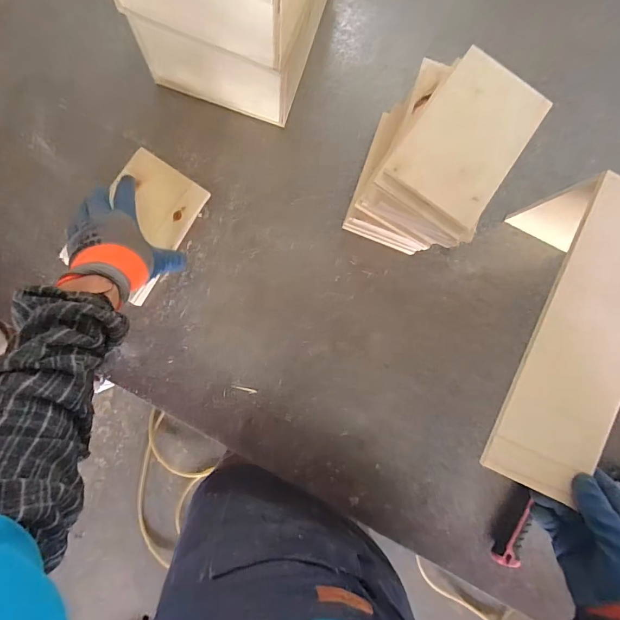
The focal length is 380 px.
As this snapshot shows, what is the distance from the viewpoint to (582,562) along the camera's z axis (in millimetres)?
382

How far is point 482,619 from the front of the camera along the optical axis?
4.394 feet

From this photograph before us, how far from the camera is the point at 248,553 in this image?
0.468 m

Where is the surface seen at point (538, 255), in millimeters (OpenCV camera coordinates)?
(364, -86, 609)

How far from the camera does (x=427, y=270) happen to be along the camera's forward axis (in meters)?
0.591

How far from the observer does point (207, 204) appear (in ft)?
1.866

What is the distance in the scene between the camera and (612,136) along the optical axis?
63.1cm

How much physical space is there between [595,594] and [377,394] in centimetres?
29.9

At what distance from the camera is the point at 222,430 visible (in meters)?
0.557

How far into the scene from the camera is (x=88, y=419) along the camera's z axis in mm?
346

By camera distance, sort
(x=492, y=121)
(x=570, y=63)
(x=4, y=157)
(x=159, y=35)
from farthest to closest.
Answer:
(x=570, y=63) → (x=4, y=157) → (x=159, y=35) → (x=492, y=121)

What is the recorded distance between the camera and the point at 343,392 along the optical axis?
1.836ft

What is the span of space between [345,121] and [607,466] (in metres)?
0.670

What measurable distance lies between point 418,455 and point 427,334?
0.182m

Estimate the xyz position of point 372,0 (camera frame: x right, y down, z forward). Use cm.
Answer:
(10.3, -50.7, 62.5)

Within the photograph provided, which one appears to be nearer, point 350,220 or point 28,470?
point 28,470

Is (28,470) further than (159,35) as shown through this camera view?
No

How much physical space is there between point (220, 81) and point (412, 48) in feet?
1.061

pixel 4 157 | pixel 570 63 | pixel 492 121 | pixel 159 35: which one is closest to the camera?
pixel 492 121

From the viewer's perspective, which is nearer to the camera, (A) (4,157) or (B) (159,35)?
(B) (159,35)

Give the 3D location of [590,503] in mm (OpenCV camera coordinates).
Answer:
(283, 195, 385)

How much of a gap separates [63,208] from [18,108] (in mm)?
159

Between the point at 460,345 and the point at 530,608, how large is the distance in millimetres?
400
